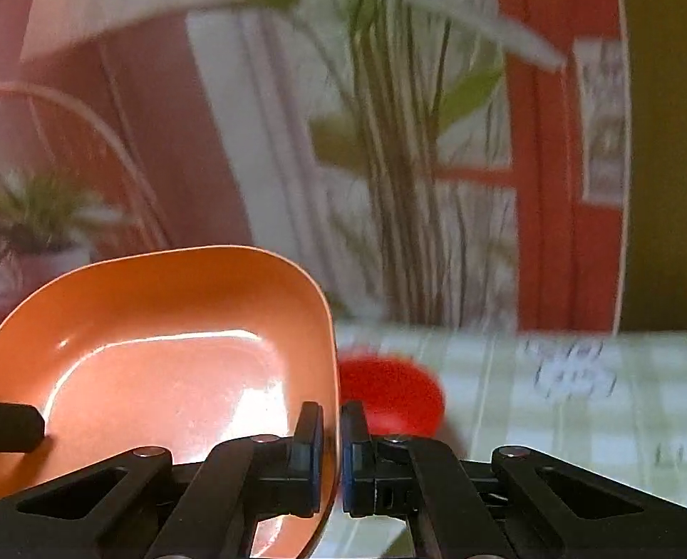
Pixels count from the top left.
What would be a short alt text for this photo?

Gripper holding an orange dish

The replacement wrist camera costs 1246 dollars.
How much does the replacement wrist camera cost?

The replacement wrist camera costs 1246 dollars.

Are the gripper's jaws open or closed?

Closed or nearly closed

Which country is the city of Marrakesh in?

Marrakesh is in Morocco.

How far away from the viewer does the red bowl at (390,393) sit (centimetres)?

40.7 cm.

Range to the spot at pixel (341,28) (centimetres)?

43.3 cm.

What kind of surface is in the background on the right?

It is a surface covered with a pale green and white checked cloth.

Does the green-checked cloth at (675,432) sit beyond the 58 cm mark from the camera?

Nope.

